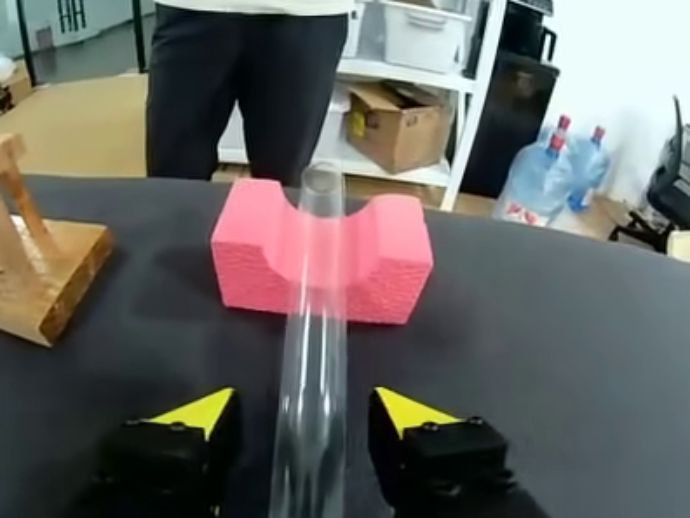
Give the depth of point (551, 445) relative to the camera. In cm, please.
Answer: 11.8 centimeters.
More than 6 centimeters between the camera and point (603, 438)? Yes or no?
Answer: Yes.
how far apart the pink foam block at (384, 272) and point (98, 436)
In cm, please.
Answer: 12.4 centimeters.
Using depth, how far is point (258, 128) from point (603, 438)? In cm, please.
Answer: 70.9 centimeters.
